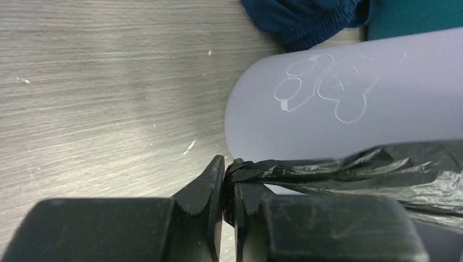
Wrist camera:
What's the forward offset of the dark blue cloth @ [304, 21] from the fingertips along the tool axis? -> Approximately 0.233 meters
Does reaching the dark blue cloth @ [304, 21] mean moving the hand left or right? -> Right
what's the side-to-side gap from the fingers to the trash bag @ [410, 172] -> Right by 0.089 meters
